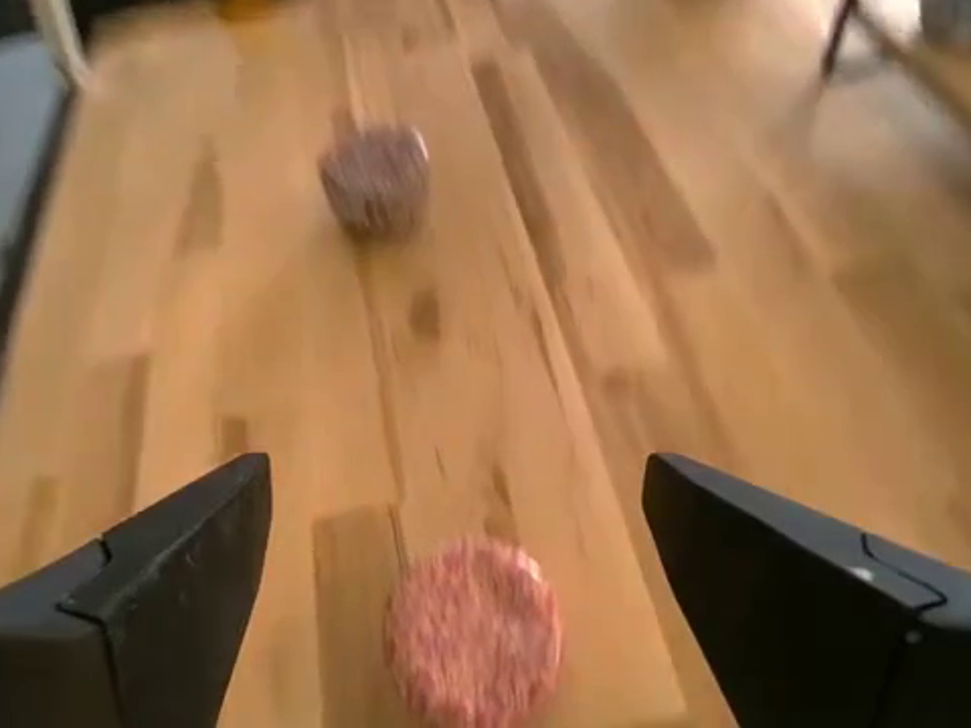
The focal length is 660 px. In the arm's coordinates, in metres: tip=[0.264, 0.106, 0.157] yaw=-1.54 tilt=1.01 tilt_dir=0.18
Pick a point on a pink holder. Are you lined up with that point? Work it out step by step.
Pink holder: pixel (472, 631)
Going straight down, the gripper lands at: (537, 655)
Error right in the picture ~ -0.021 m
Error up in the picture ~ 0.009 m
Picture right, in the arm's axes = (cos(yaw), sin(yaw)) = (cos(-1.54), sin(-1.54)) = (0.031, -1.000)
Picture up, in the arm's axes = (-sin(yaw), cos(yaw)) = (1.000, 0.031)
Move = error right * picture right + error up * picture up = -0.021 * (0.031, -1.000) + 0.009 * (1.000, 0.031) = (0.008, 0.021) m
Target = tip + move = (0.264, 0.106) + (0.008, 0.021) = (0.272, 0.127) m
Length of the move = sqrt(0.008**2 + 0.021**2) = 0.022 m
Lined up (within 0.02 m)? 0.022 >= 0.02, so no
